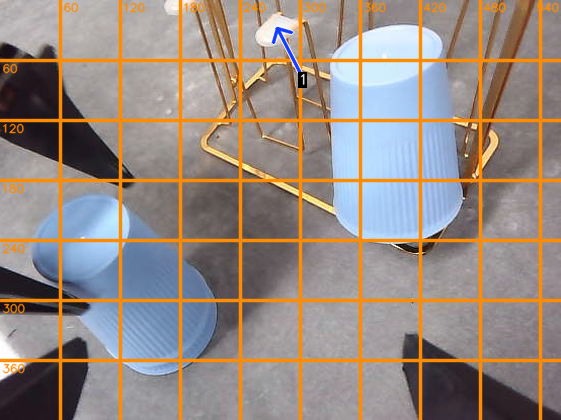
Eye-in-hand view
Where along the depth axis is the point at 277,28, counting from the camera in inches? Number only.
10.4
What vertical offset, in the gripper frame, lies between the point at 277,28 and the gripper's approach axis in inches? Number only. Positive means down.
-3.6
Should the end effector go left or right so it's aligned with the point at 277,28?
right
